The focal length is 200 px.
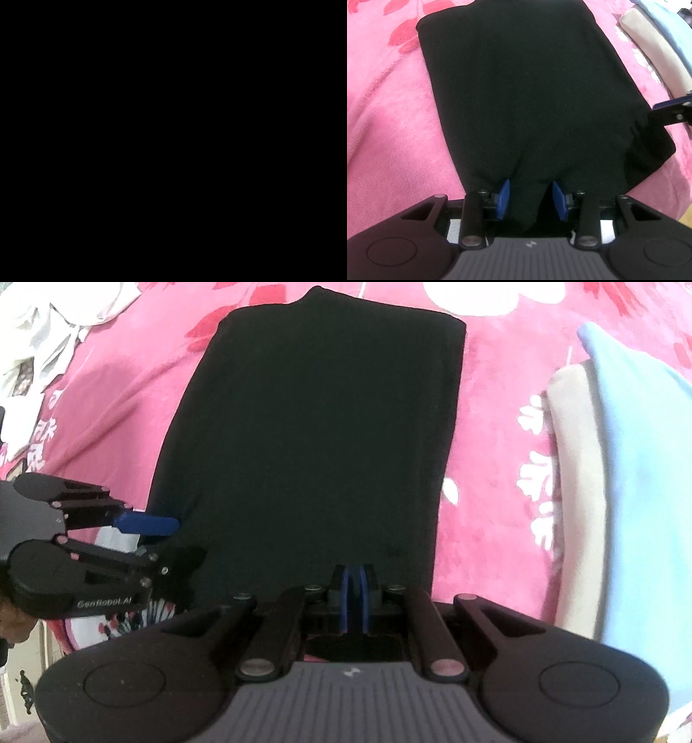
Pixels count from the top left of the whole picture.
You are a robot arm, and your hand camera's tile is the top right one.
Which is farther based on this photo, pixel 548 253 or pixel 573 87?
pixel 573 87

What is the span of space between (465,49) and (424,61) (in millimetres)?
41

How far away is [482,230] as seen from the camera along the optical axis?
0.216 feet

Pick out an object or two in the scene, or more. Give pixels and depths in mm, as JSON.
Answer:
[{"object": "pink flowered blanket", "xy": [370, 89], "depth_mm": 137}, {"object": "black garment", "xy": [524, 84], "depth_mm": 163}]

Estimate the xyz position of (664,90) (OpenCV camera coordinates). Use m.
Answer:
(0.209, -0.071, 0.220)

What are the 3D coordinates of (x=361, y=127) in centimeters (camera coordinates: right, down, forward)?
(-13.5, -1.0, 12.6)

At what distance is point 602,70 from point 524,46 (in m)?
0.085

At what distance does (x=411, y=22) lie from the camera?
168 mm

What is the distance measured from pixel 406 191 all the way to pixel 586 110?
0.533 ft

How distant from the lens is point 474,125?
0.145 metres

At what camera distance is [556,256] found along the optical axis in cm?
5.0

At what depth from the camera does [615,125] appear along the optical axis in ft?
0.562

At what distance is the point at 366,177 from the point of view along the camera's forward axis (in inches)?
4.62

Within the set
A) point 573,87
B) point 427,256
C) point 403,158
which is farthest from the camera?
point 573,87

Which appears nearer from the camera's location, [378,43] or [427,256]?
[427,256]

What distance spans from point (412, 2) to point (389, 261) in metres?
0.270

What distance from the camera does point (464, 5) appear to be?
0.190 meters

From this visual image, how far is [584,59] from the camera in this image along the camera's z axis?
0.605 feet
